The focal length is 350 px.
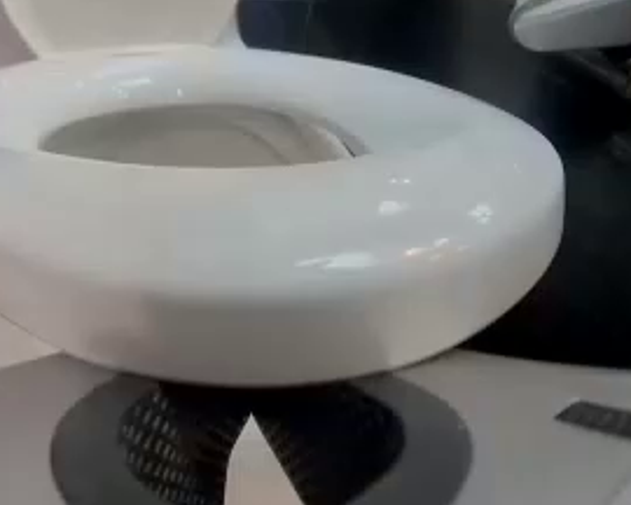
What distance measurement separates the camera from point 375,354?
0.296ft

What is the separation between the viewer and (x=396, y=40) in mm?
799

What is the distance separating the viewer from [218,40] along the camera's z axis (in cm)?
42.8

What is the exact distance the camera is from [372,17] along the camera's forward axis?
851mm

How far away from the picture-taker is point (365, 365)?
0.298ft

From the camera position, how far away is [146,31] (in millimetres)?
358
